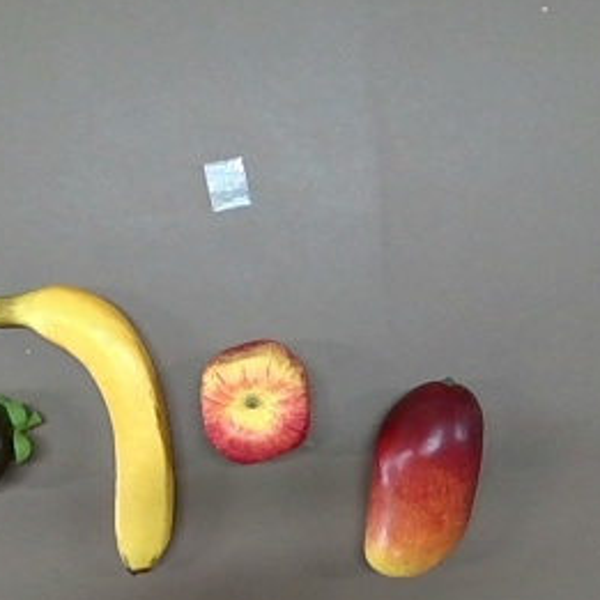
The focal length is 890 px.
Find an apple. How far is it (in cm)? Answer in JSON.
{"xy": [254, 382], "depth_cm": 50.0}
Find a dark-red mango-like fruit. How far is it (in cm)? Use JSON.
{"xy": [428, 444], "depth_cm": 50.9}
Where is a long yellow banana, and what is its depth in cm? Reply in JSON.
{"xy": [70, 318], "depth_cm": 52.6}
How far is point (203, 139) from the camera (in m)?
0.541
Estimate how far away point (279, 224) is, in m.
0.548
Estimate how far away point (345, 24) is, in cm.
53.1
